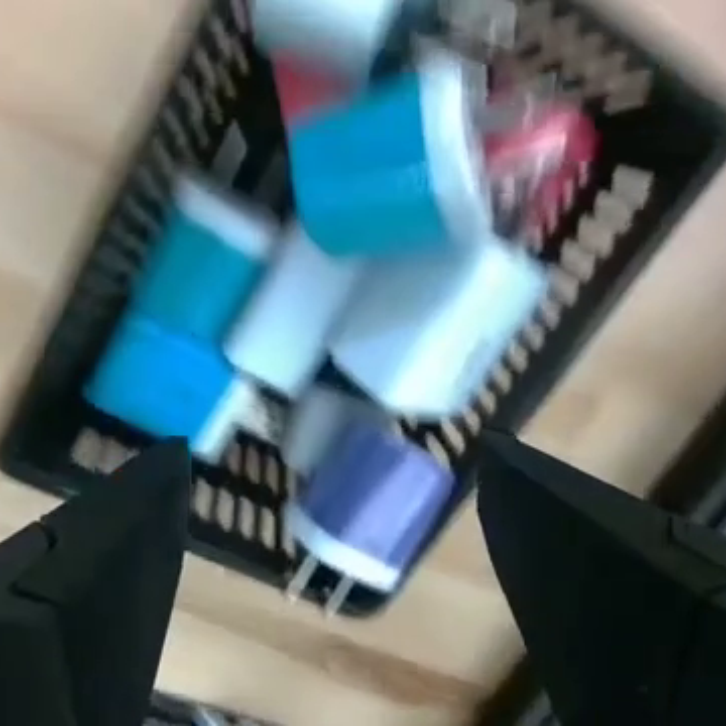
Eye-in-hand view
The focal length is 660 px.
- what's the in-plane offset to the black tray at pixel (x=666, y=130) from the tool tip's line
I need it in cm. Answer in a sentence.
- To aim the arm at the black tray at pixel (x=666, y=130), jog it 7.3 centimetres to the right and 5.2 centimetres up.
- Is the small purple plug-in charger beyond where the jaws end up after a 3 centimetres advance along their pointing direction? Return a boolean.
- true
- how far should the hand go to the side and up or down to be in front of the small purple plug-in charger
I need it in cm. Answer in a sentence.
- The gripper is lined up with the small purple plug-in charger once it moves 1.0 centimetres to the right and 3.7 centimetres down.
